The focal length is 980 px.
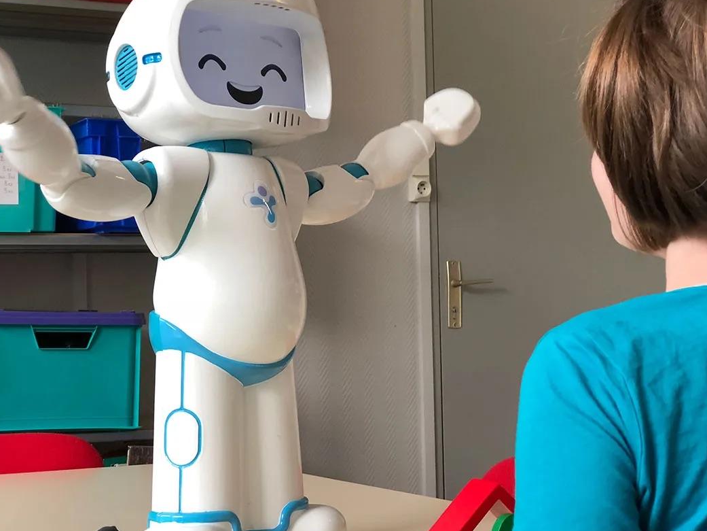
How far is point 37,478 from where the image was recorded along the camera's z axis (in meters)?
1.43

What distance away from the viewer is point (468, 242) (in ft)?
8.88

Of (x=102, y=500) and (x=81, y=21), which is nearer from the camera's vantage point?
(x=102, y=500)

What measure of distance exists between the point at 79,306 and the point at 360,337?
2.43ft

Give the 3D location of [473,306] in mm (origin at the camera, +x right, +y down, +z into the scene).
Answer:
(331, 114, 2705)

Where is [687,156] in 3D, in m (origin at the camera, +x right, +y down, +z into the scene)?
(0.17, -0.06, 0.50)

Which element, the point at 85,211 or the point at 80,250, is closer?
the point at 85,211

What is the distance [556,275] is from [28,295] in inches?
56.0

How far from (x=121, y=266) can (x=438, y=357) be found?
2.89ft

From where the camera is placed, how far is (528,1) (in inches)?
110

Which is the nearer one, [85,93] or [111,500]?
[111,500]

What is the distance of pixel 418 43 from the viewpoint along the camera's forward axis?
271cm

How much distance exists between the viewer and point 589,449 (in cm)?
47

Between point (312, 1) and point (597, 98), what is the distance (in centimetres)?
52

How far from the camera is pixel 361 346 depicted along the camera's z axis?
2.66 meters

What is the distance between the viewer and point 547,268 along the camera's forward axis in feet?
9.10

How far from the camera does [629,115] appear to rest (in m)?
0.52

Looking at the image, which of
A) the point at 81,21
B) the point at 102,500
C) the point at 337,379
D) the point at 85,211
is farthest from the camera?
the point at 337,379

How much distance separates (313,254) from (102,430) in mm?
777

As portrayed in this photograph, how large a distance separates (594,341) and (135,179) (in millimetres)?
503

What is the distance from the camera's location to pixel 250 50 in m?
0.93

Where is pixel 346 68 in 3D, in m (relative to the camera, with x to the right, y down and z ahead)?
(-0.02, -0.53, 2.67)

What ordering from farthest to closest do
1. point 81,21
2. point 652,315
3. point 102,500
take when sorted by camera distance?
point 81,21 > point 102,500 > point 652,315
